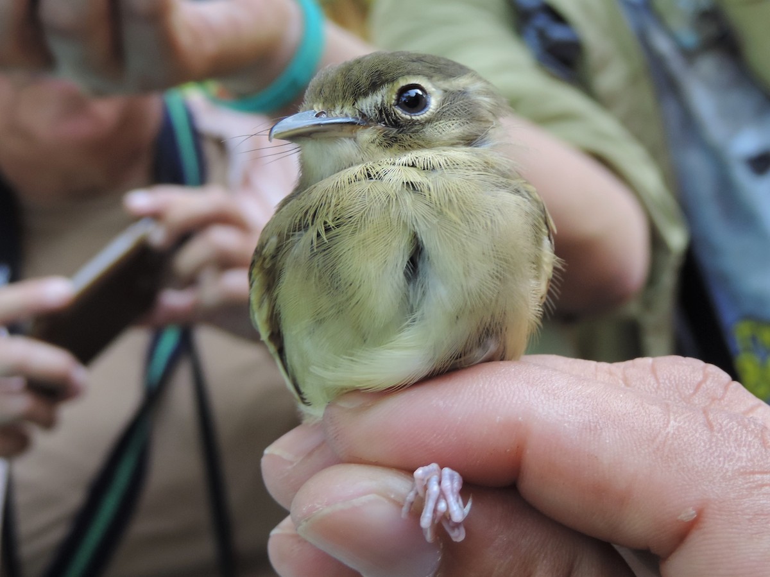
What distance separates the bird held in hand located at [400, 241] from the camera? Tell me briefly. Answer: The bird held in hand located at [400, 241] is at a depth of 4.2 in.
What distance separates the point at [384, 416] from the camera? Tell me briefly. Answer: The point at [384, 416] is at a depth of 4.4 in.
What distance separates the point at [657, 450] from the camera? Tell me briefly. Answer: The point at [657, 450] is at a depth of 4.1 in.
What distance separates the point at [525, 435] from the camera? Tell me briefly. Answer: The point at [525, 435] is at a depth of 4.3 in.
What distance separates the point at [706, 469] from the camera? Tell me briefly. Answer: The point at [706, 469] is at a depth of 4.0 in.
